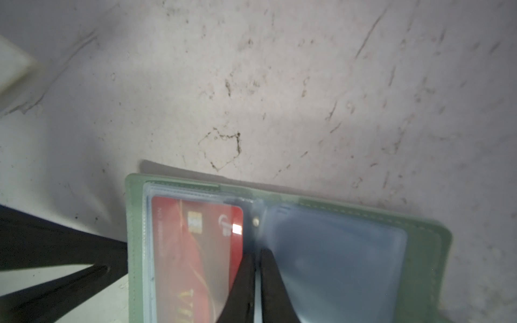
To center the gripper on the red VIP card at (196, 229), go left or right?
Left
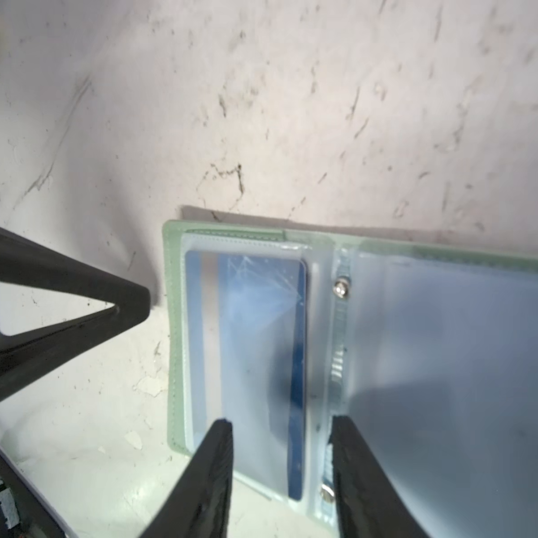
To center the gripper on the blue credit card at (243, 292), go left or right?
Left
